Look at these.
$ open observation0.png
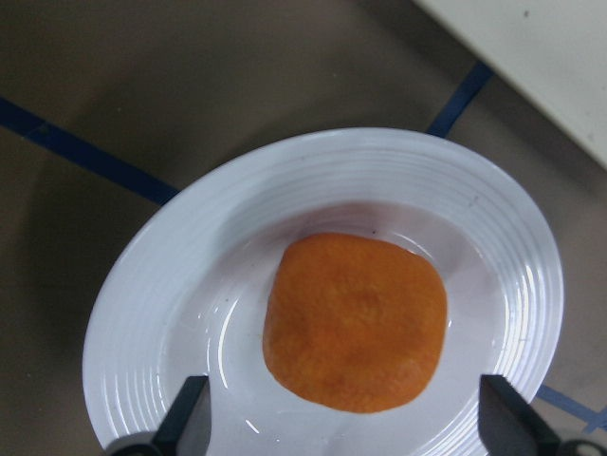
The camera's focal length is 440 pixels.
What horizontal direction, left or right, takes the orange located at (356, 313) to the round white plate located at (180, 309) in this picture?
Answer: left
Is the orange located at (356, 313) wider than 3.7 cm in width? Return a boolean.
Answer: true
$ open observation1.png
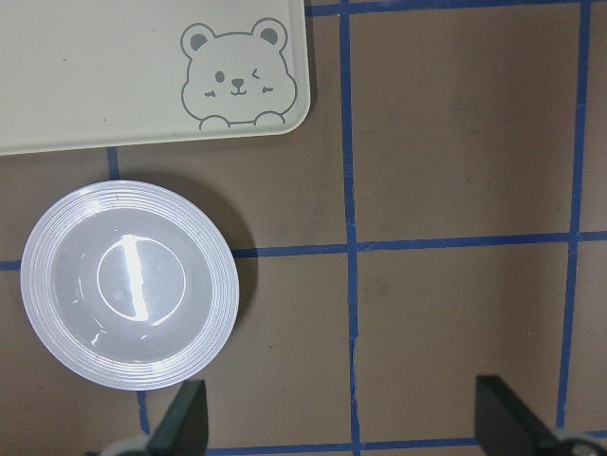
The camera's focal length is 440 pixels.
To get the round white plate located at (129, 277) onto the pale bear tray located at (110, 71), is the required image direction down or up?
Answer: up
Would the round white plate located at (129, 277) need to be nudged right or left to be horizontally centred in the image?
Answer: right
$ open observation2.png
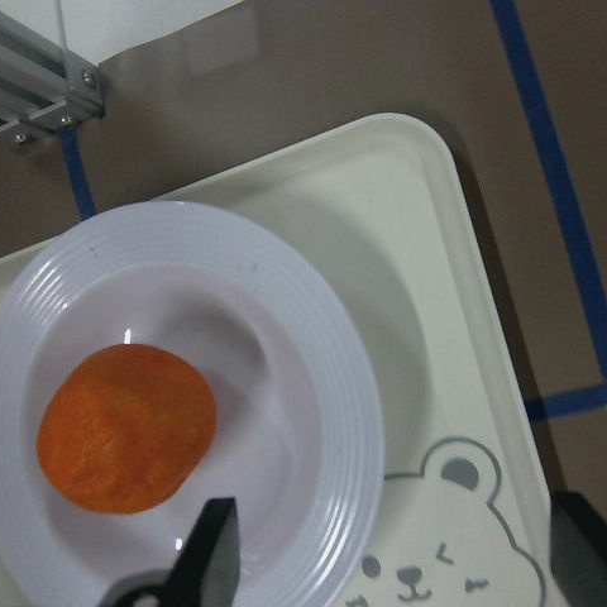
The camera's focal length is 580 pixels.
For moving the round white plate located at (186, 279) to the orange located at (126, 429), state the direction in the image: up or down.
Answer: down
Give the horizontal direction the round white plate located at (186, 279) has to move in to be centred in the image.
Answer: right
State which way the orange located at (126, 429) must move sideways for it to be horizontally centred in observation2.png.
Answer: right
